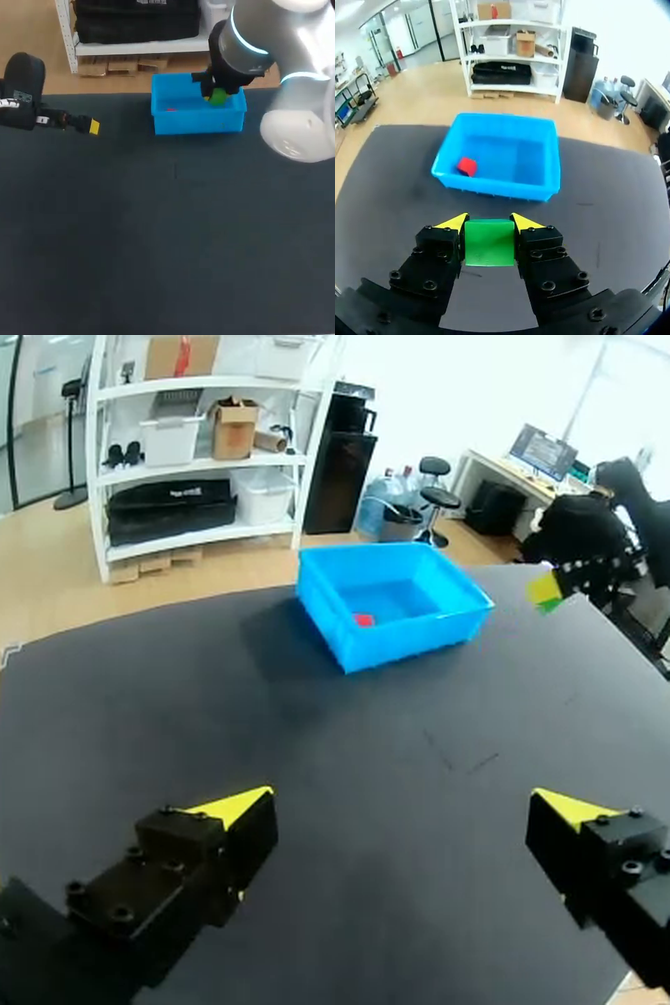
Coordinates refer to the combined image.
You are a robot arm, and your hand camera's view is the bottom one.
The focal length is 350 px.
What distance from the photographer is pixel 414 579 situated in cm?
56.6

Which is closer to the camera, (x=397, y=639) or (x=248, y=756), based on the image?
(x=248, y=756)

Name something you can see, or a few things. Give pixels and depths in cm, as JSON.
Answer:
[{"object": "box", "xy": [393, 604], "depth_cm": 51.2}]

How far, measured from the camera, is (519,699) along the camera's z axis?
1.394ft

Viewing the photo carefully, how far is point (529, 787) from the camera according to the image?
33.2cm

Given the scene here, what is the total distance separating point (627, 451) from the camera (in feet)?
5.942

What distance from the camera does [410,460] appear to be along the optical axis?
2231 mm

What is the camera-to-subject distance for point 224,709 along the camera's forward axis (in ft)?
1.146

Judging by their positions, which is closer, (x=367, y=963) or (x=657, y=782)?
(x=367, y=963)

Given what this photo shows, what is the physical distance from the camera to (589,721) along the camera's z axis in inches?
16.39

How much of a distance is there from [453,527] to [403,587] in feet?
8.470

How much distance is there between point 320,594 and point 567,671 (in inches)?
16.51

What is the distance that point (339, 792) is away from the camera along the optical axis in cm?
30.7

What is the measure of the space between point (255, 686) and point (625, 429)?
3640 millimetres

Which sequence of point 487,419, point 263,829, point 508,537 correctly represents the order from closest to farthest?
point 263,829 < point 487,419 < point 508,537

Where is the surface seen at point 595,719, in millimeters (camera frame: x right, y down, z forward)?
(392, 78, 423)

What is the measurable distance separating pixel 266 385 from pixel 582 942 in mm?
1935

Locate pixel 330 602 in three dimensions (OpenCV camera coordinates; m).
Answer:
(-0.006, -0.075, 0.386)
